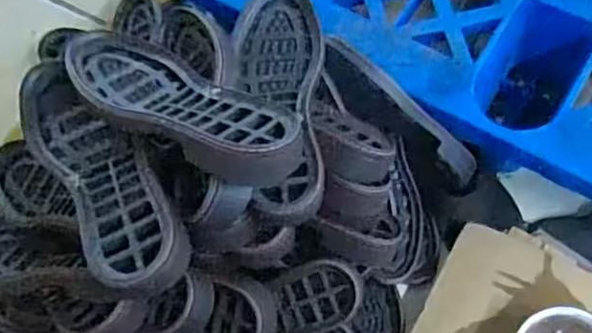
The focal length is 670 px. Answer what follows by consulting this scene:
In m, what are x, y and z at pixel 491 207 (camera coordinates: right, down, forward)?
(0.259, 0.054, 0.857)

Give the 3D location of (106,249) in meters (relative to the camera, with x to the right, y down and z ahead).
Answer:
(-0.143, 0.065, 0.538)

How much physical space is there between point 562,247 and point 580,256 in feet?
0.078

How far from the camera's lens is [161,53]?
66.1 centimetres

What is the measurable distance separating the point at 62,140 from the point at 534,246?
1.735 feet

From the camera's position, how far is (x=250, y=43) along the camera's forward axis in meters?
0.674

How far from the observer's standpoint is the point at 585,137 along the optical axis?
0.745 meters

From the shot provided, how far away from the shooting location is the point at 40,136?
62.7cm

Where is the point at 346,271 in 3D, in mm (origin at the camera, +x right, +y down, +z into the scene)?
(52, 107, 674)

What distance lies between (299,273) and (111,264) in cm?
21.6

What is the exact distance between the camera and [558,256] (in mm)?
773

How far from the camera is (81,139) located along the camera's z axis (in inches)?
24.38

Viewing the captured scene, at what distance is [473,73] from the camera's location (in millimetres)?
800

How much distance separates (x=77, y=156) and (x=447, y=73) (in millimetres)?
429

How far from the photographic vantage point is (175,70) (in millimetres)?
629

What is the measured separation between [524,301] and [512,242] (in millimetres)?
74

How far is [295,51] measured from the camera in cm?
67.5

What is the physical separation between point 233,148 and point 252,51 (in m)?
0.186
